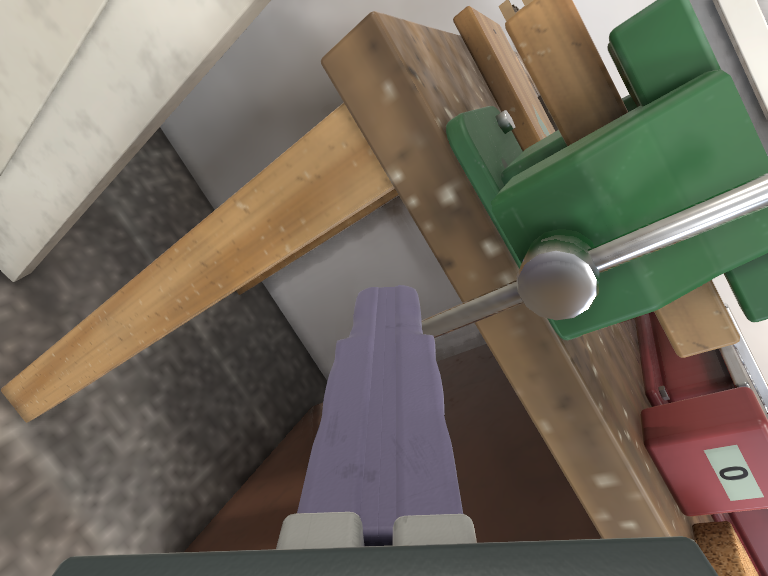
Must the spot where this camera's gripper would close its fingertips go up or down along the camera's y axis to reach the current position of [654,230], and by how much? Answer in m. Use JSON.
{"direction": "up", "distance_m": 0.027}

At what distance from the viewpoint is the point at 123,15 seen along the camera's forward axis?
1.626 feet

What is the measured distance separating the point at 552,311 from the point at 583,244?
0.094 ft

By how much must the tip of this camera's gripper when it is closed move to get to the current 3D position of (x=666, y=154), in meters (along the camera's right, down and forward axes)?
(0.109, -0.059, 0.012)

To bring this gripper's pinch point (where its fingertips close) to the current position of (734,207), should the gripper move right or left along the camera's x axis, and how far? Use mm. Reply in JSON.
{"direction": "right", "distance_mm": 110}

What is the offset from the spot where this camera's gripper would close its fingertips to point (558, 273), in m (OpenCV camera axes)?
(0.063, -0.012, 0.002)

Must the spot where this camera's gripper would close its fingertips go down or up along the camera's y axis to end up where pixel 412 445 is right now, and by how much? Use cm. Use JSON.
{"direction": "down", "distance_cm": 2.3}

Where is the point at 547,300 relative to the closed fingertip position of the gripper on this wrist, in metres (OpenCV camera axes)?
(0.061, -0.002, 0.008)

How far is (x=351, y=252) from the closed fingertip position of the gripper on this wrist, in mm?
983

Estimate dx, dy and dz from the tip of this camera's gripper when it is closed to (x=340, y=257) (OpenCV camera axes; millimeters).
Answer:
(-111, -84, 994)

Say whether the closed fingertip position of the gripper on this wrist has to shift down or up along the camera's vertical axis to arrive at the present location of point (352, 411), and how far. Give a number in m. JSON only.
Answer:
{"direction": "down", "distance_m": 0.020}

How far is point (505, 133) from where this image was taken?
1.181 ft

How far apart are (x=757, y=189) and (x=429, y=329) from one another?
0.127 meters

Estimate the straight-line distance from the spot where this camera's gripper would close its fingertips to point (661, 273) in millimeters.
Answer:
114

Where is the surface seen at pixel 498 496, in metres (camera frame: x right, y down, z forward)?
(0.133, 0.242, 0.535)

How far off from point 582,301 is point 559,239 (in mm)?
25

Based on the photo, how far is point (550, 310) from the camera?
6.96 inches

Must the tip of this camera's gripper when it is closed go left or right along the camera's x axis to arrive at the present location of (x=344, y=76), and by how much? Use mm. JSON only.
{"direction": "left", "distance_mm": 27}

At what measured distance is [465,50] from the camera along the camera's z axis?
0.438m

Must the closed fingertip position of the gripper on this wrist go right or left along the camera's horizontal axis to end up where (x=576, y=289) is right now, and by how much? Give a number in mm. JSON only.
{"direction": "right", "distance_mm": 69}
